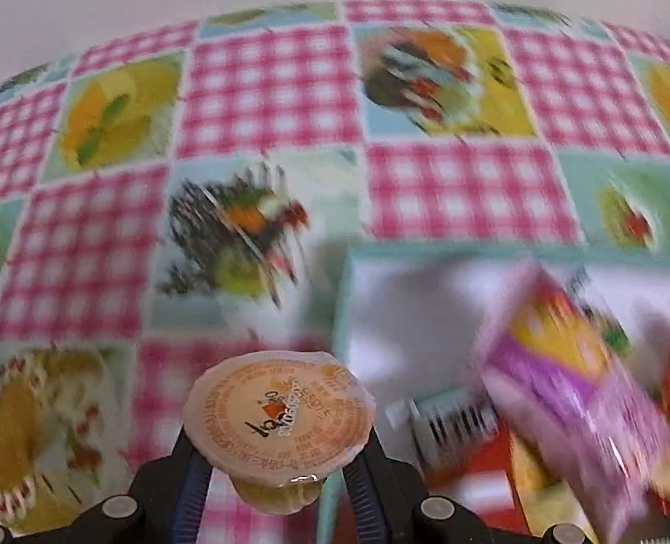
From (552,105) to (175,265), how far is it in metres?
0.278

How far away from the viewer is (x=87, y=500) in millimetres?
181

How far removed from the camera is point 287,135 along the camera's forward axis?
27.9 centimetres

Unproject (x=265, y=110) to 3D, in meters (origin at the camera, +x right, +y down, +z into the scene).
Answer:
(-0.045, -0.111, 0.290)

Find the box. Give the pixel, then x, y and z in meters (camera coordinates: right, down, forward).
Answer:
(428,314), at (0.046, 0.020, 0.215)

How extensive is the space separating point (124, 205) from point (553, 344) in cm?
25.5

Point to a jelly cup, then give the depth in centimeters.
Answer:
(277, 419), 9.2 centimeters

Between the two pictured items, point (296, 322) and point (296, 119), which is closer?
point (296, 322)

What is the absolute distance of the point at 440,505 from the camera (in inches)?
2.97

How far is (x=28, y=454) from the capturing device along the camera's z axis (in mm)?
192

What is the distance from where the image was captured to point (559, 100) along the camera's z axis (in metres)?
0.285

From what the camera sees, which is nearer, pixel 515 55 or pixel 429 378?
pixel 429 378

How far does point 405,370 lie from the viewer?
20.4 cm

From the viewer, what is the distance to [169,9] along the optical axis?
335mm

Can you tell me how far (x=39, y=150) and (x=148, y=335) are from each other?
0.706 feet

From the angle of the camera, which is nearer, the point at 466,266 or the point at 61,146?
the point at 466,266

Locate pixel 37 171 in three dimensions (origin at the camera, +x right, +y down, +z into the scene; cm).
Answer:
(-23.2, -8.6, 29.3)

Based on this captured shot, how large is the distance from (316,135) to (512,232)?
134mm

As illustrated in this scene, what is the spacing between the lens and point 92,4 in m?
0.317
